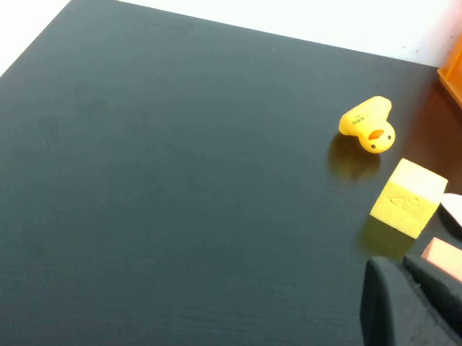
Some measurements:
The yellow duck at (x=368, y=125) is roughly 44 millimeters across.
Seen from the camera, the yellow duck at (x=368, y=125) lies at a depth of 376 millimeters.
